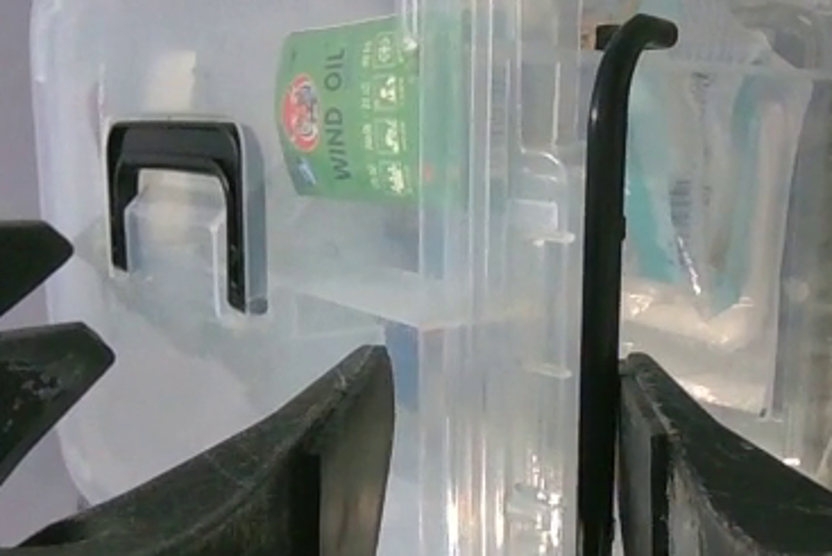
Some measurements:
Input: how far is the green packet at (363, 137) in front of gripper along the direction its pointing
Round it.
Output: approx. 4 cm
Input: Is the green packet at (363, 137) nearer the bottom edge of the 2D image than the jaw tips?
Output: nope
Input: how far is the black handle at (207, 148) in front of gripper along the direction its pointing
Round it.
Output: approx. 6 cm
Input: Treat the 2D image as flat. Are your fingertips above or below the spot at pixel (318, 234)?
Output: below
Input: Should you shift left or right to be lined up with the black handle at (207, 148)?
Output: left
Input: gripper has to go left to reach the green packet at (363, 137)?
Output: yep
